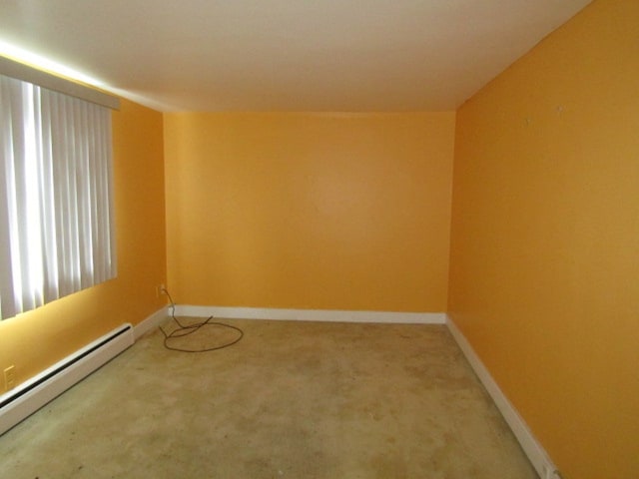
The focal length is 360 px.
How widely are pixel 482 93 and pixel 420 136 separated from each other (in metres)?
0.95

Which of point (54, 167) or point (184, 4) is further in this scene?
point (54, 167)

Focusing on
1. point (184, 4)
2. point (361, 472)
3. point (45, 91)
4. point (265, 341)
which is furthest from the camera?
point (265, 341)

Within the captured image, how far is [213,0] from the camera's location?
1.51m

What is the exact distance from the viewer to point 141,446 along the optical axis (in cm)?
201

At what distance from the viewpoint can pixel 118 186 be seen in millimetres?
3164

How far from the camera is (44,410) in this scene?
7.61ft

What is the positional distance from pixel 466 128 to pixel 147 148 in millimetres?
3076

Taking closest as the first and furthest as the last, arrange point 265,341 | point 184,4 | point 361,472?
point 184,4 < point 361,472 < point 265,341

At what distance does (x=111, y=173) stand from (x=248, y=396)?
2.09 meters

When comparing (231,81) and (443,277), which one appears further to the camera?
(443,277)

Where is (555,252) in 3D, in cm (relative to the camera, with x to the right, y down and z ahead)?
(114, 6, 174)

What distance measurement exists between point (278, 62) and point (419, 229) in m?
2.30

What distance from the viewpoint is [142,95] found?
315cm

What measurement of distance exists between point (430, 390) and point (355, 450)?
2.87ft

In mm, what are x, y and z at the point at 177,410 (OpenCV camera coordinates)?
(-924, 1112, 2354)

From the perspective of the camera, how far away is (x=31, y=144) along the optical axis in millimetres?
2227

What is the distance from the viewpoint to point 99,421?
2.23 meters

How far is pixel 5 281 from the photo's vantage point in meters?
2.01

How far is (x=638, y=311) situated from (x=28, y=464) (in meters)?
2.81

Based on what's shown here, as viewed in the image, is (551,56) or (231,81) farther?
(231,81)

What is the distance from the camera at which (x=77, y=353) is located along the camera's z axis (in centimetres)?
268

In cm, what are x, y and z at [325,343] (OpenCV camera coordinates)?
(6, 99, 343)
